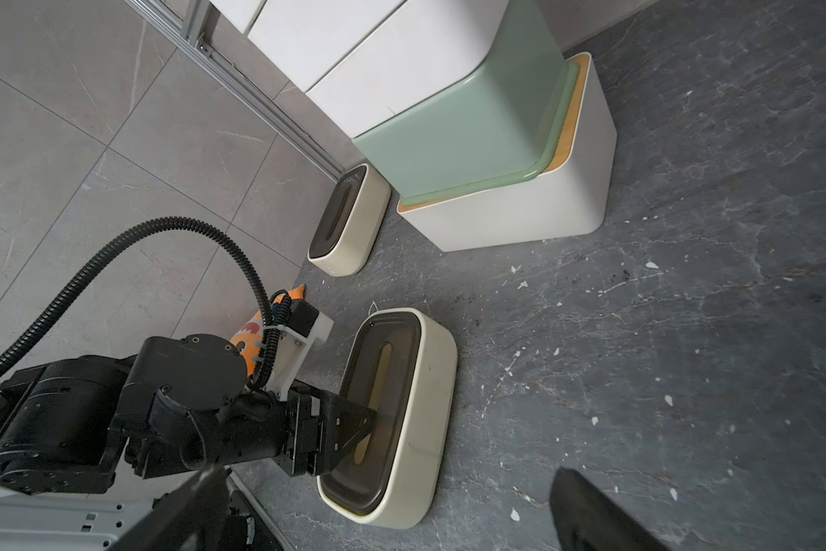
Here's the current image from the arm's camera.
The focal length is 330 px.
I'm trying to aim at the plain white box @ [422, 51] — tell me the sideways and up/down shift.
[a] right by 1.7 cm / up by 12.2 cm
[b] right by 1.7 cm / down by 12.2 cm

a

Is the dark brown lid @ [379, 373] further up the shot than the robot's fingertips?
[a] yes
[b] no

a

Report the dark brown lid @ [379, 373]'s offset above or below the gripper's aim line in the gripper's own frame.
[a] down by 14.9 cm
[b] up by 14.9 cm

a

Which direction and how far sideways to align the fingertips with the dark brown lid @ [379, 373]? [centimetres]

Left by 1.8 cm.

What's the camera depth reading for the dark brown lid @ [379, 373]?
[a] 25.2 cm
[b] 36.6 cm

b

